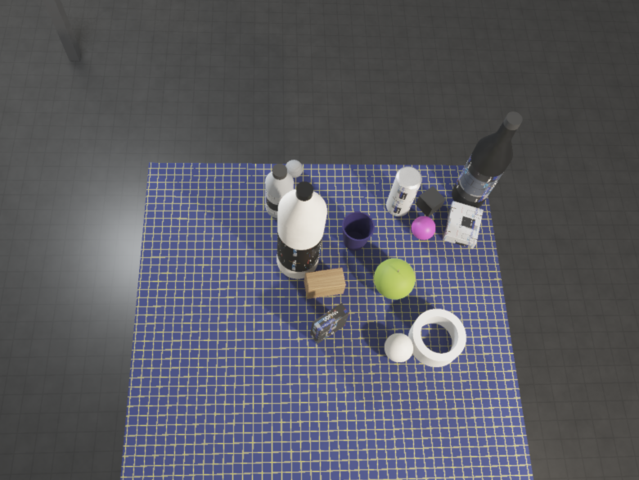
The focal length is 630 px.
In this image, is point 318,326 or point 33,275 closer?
point 318,326

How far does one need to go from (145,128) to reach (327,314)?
4.795ft

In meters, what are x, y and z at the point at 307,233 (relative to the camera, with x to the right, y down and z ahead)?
(-0.022, -0.011, 1.122)

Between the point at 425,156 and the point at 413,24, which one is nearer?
the point at 425,156

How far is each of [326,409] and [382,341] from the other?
179mm

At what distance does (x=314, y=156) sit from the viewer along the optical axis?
2377mm

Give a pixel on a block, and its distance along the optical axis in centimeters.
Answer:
[429, 201], 137.6 centimeters

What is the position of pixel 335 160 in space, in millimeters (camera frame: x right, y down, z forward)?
(59, -298, 2376)

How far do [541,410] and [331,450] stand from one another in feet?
3.655

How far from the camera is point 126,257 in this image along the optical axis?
215.9 cm

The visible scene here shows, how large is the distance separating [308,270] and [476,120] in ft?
4.805

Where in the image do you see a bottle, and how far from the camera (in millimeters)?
(276, 187), 1271 millimeters

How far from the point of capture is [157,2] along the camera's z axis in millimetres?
2629

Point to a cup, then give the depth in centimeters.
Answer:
[357,229], 136.9 centimeters

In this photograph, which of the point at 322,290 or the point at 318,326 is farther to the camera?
the point at 322,290

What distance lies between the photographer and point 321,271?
1279mm

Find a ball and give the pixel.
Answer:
(294,168)

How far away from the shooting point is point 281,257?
1261 mm

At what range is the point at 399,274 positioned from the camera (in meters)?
1.262

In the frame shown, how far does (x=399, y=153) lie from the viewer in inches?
94.87

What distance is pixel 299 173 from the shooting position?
1401mm
